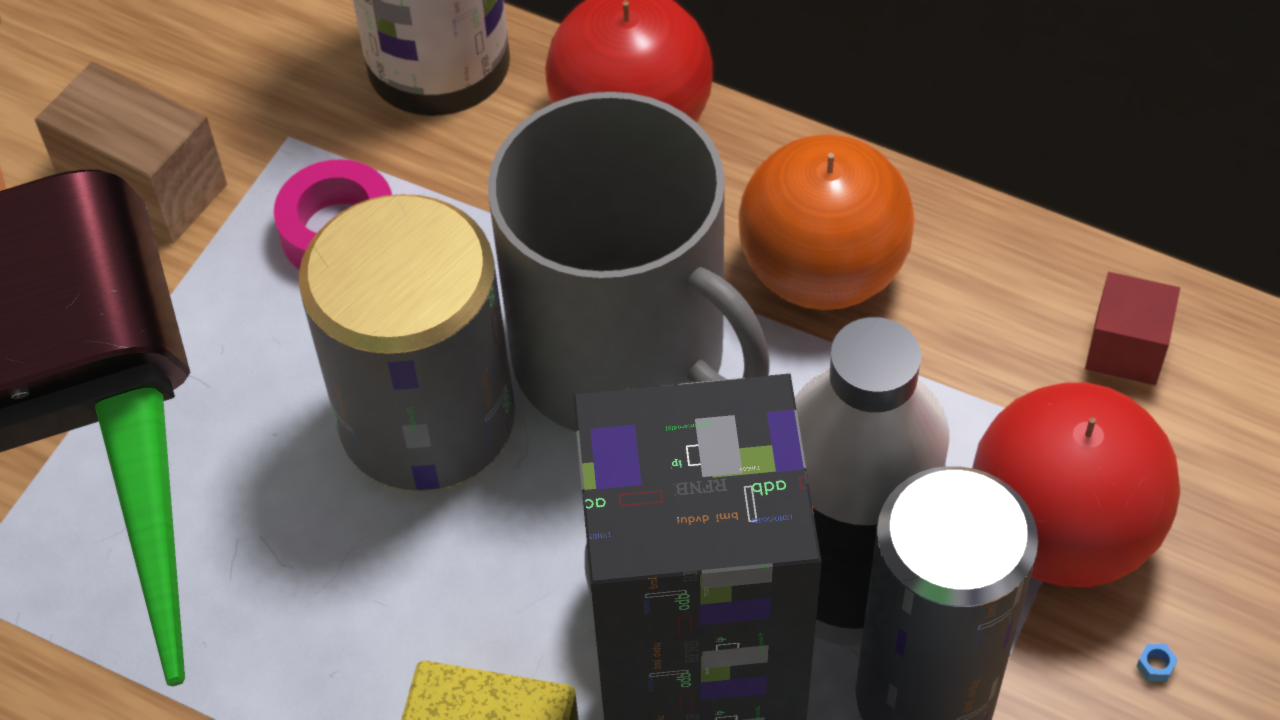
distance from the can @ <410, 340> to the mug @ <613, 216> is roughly 15.1 centimetres
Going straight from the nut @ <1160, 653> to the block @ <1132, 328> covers 13.7 centimetres.
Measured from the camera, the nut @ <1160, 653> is 81.5 centimetres away.
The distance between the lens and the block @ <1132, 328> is 86.7 centimetres.
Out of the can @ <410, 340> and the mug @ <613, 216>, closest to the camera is the can.
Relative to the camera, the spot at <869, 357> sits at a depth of 70.6 centimetres.
